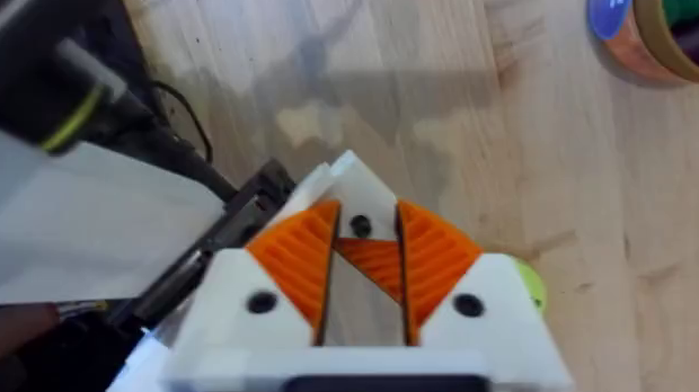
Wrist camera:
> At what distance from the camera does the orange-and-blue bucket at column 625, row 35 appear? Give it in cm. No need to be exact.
Approx. 29 cm.
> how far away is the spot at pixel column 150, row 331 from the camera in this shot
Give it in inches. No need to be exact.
Approx. 9 in.
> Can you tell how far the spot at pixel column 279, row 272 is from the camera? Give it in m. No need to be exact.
Approx. 0.13 m.
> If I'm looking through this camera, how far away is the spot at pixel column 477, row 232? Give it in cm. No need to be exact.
Approx. 39 cm.
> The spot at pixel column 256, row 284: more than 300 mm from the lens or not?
No.
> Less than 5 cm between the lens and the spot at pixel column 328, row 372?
No.
